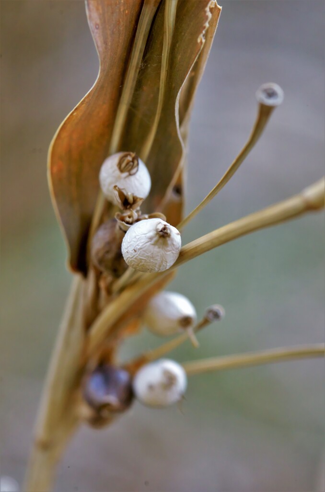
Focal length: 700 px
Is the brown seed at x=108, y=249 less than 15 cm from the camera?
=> Yep.
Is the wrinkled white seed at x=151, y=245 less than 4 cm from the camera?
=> Nope.
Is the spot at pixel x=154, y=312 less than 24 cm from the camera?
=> Yep.
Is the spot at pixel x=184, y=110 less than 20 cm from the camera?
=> Yep.
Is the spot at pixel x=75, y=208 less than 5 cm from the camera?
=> Nope.
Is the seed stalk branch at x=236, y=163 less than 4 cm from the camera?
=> Nope.
